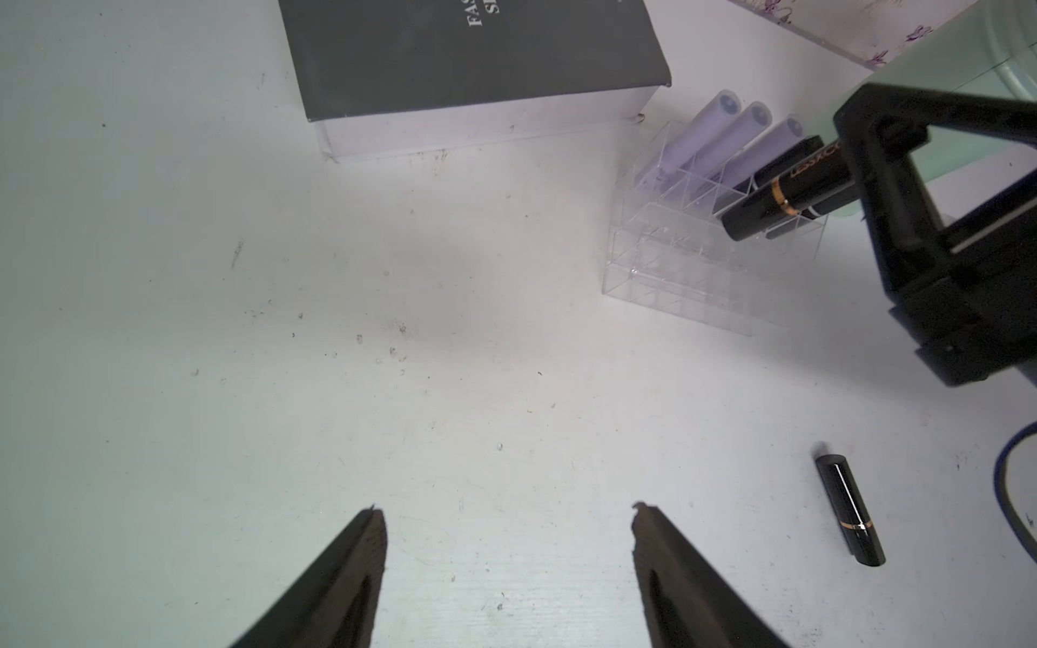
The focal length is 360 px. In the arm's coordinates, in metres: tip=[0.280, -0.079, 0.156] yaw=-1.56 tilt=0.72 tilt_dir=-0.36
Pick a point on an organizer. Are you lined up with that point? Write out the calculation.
Organizer: pixel (673, 281)
Where the gripper would land if lowered vertically: (443, 449)
Error right in the image: about 0.185 m
Error up in the image: about 0.118 m
Image right, in the arm's axes = (cos(yaw), sin(yaw)) = (cos(-1.56), sin(-1.56)) = (0.011, -1.000)
Image up, in the arm's axes = (-sin(yaw), cos(yaw)) = (1.000, 0.011)
Move = error right * image right + error up * image up = 0.185 * (0.011, -1.000) + 0.118 * (1.000, 0.011) = (0.120, -0.184) m
Goal = tip + move = (0.280, -0.079) + (0.120, -0.184) = (0.400, -0.263) m
Length of the move = sqrt(0.120^2 + (-0.184)^2) = 0.220 m
Lined up (within 0.02 m)? 0.220 >= 0.02, so no
